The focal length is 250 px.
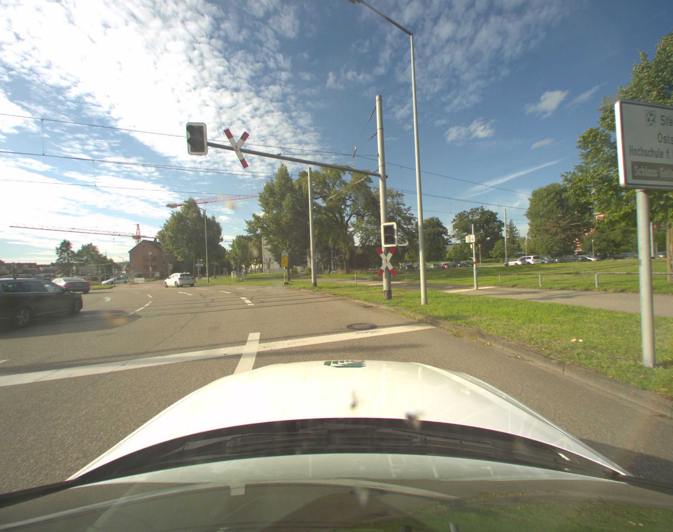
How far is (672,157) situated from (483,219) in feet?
244

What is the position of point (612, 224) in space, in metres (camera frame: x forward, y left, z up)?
(11.36, -12.24, 1.80)

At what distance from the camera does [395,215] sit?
38.7 m

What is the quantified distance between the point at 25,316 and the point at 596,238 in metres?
93.5

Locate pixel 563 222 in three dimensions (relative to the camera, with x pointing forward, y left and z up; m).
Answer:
(70.72, -62.53, 11.71)

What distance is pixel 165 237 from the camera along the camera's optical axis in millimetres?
32844

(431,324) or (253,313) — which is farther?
(253,313)

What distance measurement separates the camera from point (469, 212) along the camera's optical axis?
73.3m

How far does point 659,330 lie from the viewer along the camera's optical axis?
4750mm

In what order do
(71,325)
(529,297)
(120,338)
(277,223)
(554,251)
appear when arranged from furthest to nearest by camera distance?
1. (554,251)
2. (277,223)
3. (529,297)
4. (71,325)
5. (120,338)

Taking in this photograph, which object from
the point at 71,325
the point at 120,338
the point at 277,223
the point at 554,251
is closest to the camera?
the point at 120,338

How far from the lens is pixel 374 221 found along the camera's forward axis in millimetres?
37578

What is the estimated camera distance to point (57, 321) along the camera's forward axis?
8473 millimetres

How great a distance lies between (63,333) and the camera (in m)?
6.55

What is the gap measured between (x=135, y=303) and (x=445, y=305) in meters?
14.8

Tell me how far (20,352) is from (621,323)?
12.3 metres

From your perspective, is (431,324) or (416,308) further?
(416,308)

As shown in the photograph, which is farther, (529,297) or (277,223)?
(277,223)

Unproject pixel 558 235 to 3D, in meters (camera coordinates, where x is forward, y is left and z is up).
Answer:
(74.61, -64.39, 8.56)

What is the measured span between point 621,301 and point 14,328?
1772 centimetres

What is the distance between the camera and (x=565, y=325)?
5322mm

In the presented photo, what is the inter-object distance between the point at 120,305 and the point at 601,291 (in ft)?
69.3

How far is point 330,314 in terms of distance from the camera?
8071 millimetres
